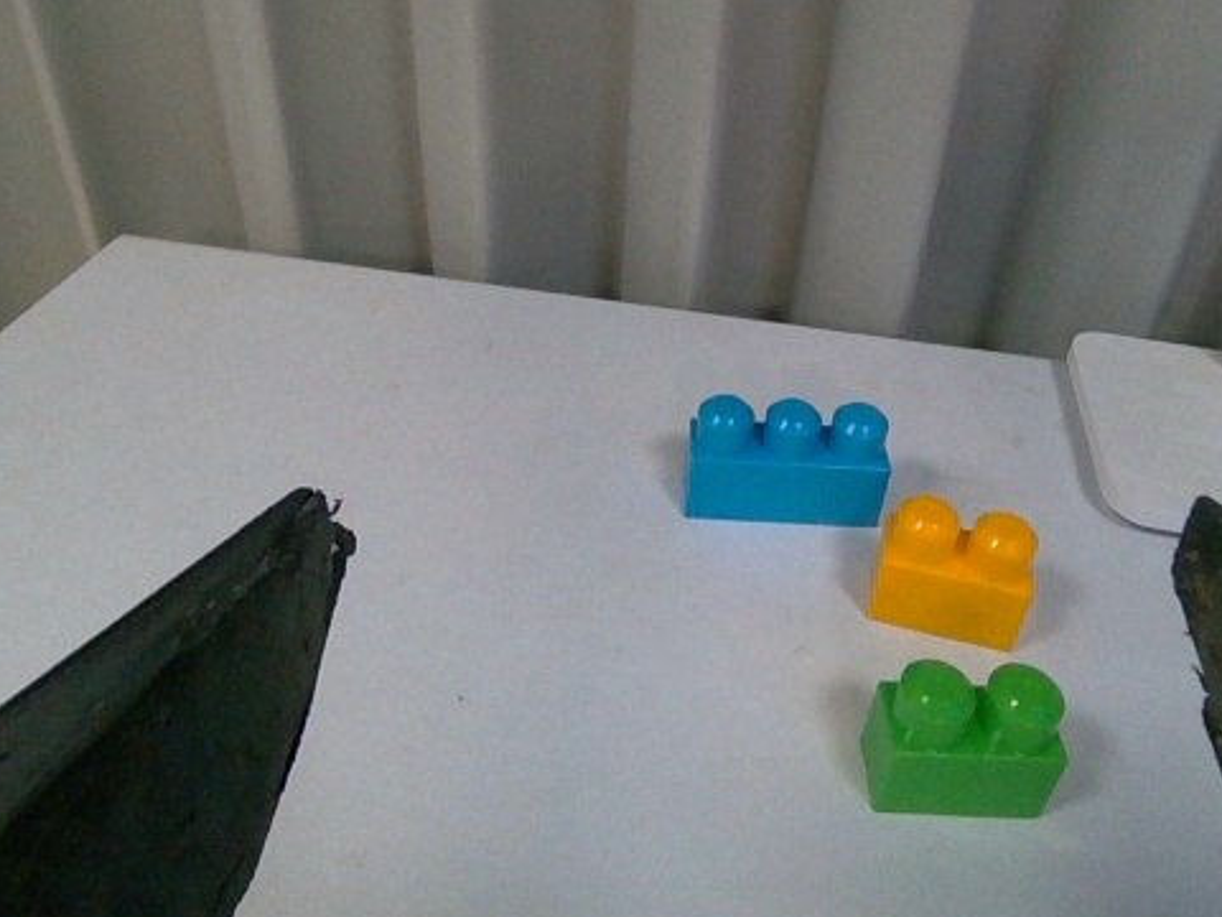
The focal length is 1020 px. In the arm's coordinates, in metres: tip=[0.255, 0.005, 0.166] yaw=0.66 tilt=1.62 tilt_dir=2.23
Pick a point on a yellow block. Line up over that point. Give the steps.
Yellow block: at (961, 584)
Where the gripper would land: below the picture
Offset right in the picture ≈ 0.129 m
Offset up in the picture ≈ 0.256 m
Picture right, in the arm's axes = (cos(yaw), sin(yaw)) = (cos(0.66), sin(0.66)) = (0.790, 0.613)
Picture up, in the arm's axes = (-sin(yaw), cos(yaw)) = (-0.613, 0.790)
Move = offset right * picture right + offset up * picture up = 0.129 * (0.790, 0.613) + 0.256 * (-0.613, 0.790) = (-0.055, 0.281) m
New position = tip + move = (0.255, 0.005) + (-0.055, 0.281) = (0.200, 0.286) m
Distance to move = sqrt((-0.055)^2 + 0.281^2) = 0.286 m
Already lined up (within 0.02 m)? 0.286 >= 0.02, so no
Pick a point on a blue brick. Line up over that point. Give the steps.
Blue brick: at (785, 469)
Where the gripper would land: below the picture
Offset right in the picture ≈ 0.060 m
Offset up in the picture ≈ 0.324 m
Picture right, in the arm's axes = (cos(yaw), sin(yaw)) = (cos(0.66), sin(0.66)) = (0.790, 0.613)
Picture up, in the arm's axes = (-sin(yaw), cos(yaw)) = (-0.613, 0.790)
Move = offset right * picture right + offset up * picture up = 0.060 * (0.790, 0.613) + 0.324 * (-0.613, 0.790) = (-0.151, 0.293) m
New position = tip + move = (0.255, 0.005) + (-0.151, 0.293) = (0.104, 0.298) m
Distance to move = sqrt((-0.151)^2 + 0.293^2) = 0.330 m
Already lined up (within 0.02 m)? 0.330 >= 0.02, so no
